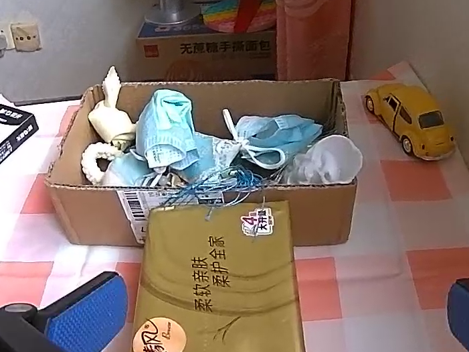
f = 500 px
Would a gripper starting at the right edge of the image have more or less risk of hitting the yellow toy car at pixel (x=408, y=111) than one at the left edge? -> More
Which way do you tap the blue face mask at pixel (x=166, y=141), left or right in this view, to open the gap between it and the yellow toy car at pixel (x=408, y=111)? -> Left
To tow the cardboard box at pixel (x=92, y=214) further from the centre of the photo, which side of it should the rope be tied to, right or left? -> Left
